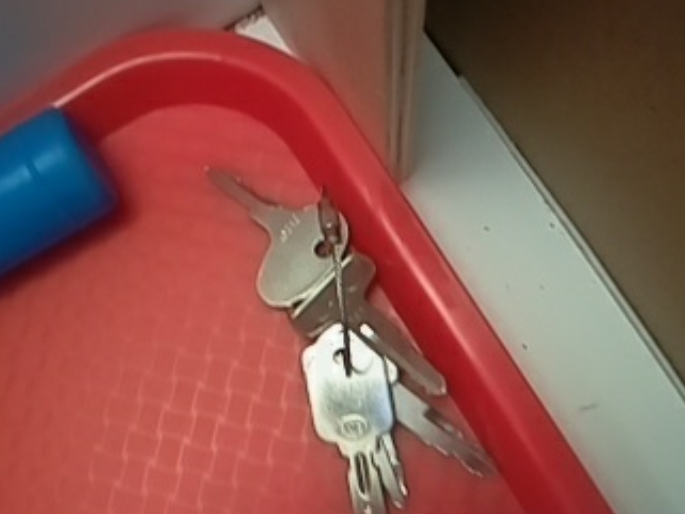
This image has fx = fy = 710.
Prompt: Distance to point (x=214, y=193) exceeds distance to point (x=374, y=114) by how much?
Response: I'd say 1.5 inches.

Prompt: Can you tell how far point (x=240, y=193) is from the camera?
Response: I'd estimate 8.6 inches.

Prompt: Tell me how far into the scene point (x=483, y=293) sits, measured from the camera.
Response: 8.6 inches from the camera.

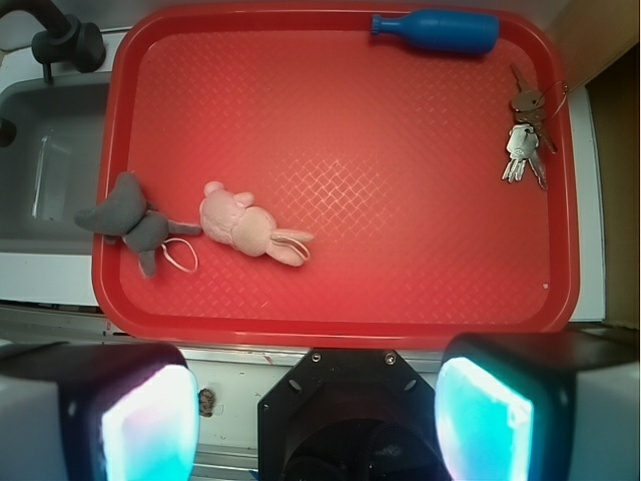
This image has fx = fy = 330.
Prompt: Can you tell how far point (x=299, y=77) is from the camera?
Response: I'd estimate 12.1 inches.

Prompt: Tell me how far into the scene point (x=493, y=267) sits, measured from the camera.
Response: 11.2 inches from the camera.

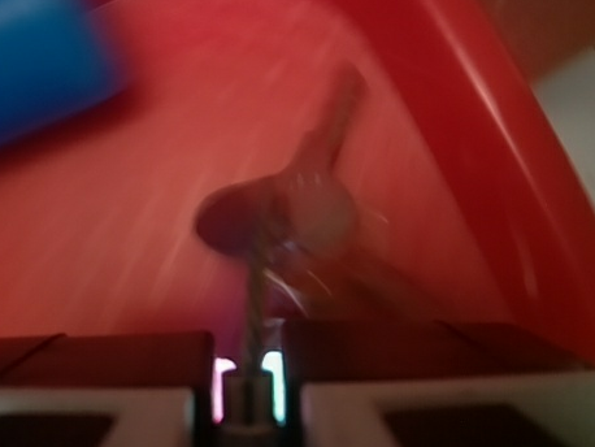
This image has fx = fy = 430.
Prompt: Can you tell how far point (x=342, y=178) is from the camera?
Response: I'd estimate 4.2 inches.

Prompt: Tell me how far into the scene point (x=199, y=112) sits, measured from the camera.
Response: 4.1 inches from the camera.

